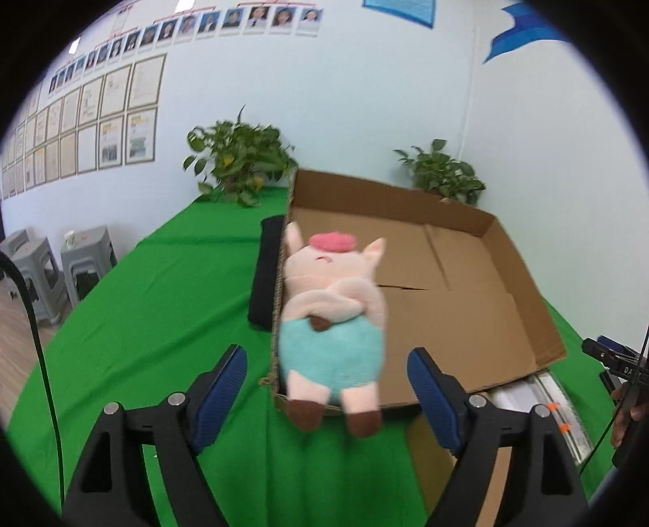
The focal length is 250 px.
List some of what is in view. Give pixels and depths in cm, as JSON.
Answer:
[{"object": "table", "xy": [162, 307], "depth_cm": 32.1}, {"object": "cardboard sheet", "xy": [434, 458], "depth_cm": 16.4}, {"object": "plush pig", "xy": [331, 320], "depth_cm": 18.8}, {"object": "shallow open cardboard box", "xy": [466, 307], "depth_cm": 35.7}]

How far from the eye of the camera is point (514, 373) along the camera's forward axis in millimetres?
292

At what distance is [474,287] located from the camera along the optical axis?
392 millimetres

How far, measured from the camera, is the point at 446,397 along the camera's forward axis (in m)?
0.076

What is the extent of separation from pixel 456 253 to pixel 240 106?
3.737 ft

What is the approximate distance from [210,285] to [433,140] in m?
1.233

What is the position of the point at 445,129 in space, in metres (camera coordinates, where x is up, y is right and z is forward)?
(0.790, 0.614, 1.013)

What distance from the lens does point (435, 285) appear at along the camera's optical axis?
373mm

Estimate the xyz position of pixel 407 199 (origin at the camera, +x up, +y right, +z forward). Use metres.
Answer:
(0.146, 0.143, 0.411)

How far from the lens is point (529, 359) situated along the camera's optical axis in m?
0.312

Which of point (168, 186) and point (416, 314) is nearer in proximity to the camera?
point (416, 314)

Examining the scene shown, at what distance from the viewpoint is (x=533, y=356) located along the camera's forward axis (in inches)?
12.46

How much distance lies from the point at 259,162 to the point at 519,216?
1.011 m

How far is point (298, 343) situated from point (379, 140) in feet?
3.868

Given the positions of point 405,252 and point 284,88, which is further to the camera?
point 284,88

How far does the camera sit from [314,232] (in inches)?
15.17

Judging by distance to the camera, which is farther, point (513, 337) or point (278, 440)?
point (513, 337)

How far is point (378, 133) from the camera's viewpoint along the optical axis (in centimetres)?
104.2
